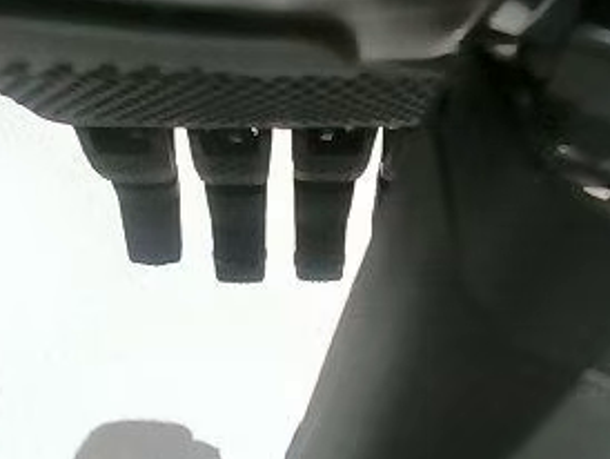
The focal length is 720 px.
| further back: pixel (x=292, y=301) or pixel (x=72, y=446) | pixel (x=292, y=301) |
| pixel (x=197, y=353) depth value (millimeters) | 634 |
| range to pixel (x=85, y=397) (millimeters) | 595 |
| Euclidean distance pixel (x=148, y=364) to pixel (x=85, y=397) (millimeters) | 58 |
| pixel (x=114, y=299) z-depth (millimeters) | 641 |
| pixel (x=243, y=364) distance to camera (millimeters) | 639 |
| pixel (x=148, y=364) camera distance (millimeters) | 620 |
